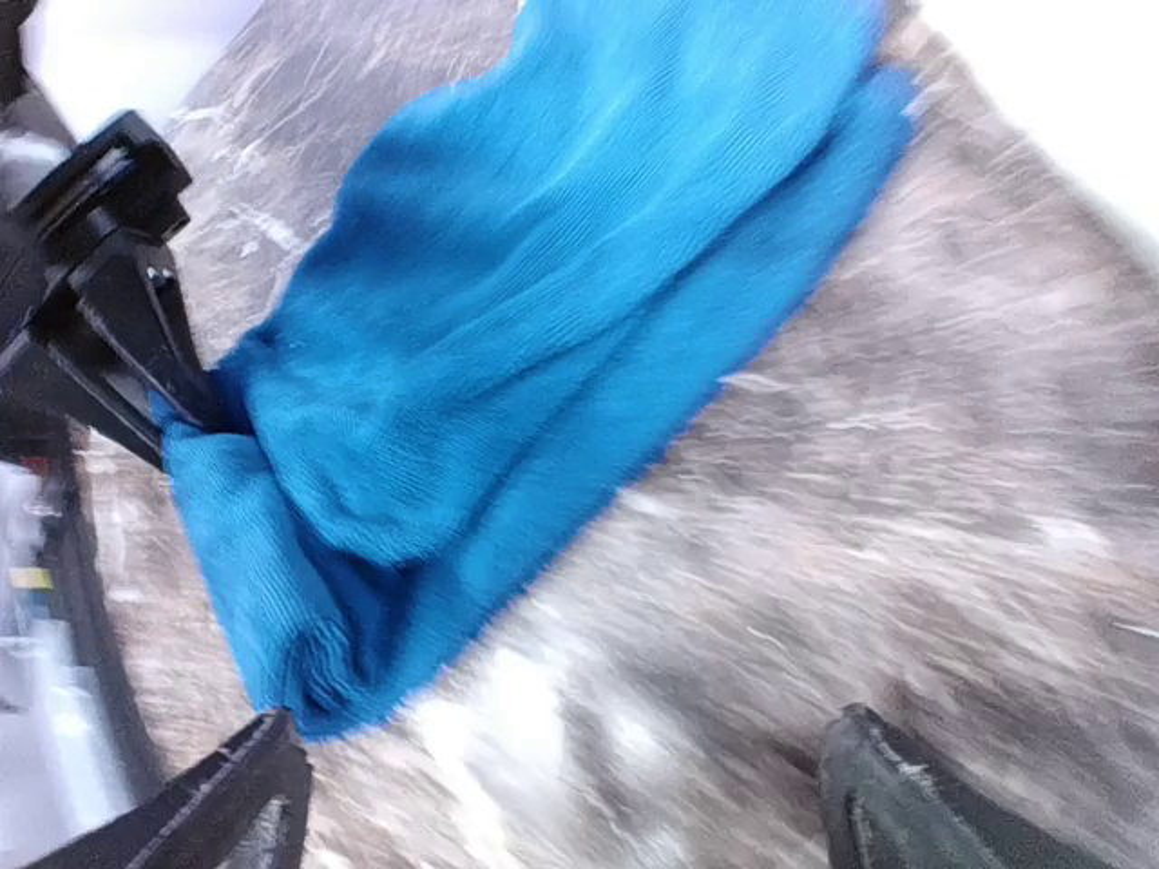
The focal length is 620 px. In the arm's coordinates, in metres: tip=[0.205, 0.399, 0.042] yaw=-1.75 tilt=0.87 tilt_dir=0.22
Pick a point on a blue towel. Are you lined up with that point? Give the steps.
Blue towel: pixel (585, 227)
Where the gripper would land if it went straight down: (627, 727)
Offset right in the picture ≈ -0.002 m
Offset up in the picture ≈ 0.116 m
Picture right, in the arm's axes = (cos(yaw), sin(yaw)) = (cos(-1.75), sin(-1.75)) = (-0.178, -0.984)
Picture up, in the arm's axes = (-sin(yaw), cos(yaw)) = (0.984, -0.178)
Move = offset right × picture right + offset up × picture up = -0.002 × (-0.178, -0.984) + 0.116 × (0.984, -0.178) = (0.115, -0.019) m
Goal = tip + move = (0.205, 0.399) + (0.115, -0.019) = (0.320, 0.380) m
Length of the move = √(0.115² + (-0.019)²) = 0.117 m
Lined up (within 0.02 m)? 0.117 ≥ 0.02, so no
